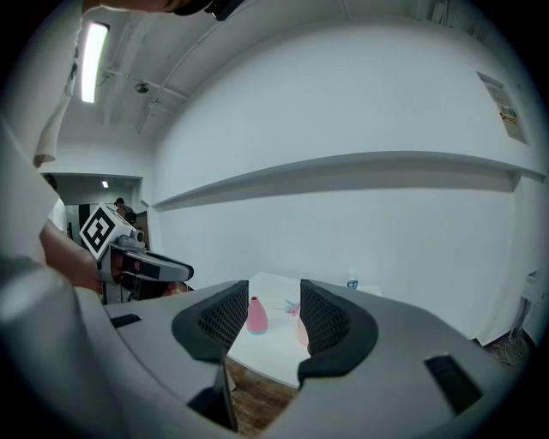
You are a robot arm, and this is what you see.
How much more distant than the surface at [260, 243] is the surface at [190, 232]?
Approx. 0.59 metres
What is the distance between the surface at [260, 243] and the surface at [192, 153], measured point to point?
Approx. 1.23 metres
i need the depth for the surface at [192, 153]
Approx. 1.24 metres
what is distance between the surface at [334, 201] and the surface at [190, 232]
Approx. 1.74 metres
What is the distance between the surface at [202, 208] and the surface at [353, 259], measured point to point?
Approx. 1.51 metres
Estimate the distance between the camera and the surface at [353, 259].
Approx. 0.68 metres
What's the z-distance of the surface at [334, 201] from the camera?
Approx. 0.73 metres
